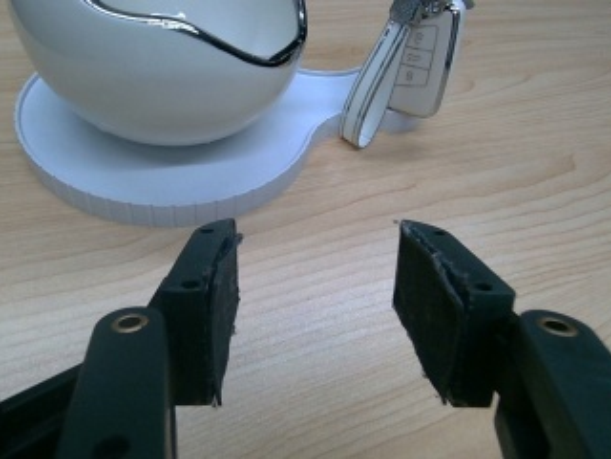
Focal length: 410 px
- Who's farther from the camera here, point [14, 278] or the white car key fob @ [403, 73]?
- The white car key fob @ [403, 73] is more distant.
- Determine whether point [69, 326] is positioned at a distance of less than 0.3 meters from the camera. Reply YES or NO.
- YES
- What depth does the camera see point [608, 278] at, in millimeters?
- 233 millimeters, roughly.
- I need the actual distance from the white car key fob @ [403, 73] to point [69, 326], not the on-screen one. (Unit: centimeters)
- 22.1 centimeters or so.
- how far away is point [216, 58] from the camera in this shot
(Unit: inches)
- The depth is 6.2 inches.
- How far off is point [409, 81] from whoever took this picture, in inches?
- Depth: 9.9 inches.
